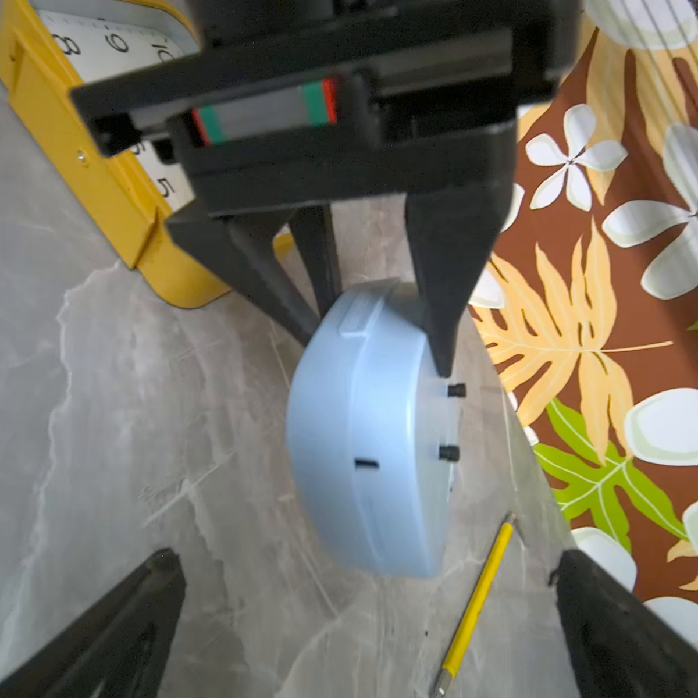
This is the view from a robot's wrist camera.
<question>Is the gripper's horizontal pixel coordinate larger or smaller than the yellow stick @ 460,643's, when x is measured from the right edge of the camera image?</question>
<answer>larger</answer>
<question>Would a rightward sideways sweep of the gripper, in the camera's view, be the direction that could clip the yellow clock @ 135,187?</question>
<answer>no</answer>
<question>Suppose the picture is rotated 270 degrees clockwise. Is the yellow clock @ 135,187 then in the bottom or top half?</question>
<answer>bottom</answer>
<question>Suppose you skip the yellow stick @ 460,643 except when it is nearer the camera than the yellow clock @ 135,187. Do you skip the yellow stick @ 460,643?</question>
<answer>yes</answer>
